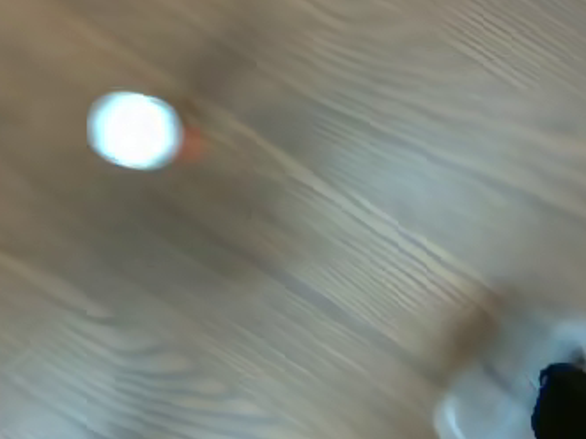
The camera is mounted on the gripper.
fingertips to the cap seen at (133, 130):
18.8cm
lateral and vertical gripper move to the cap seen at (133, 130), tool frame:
left 5.7cm, down 2.3cm
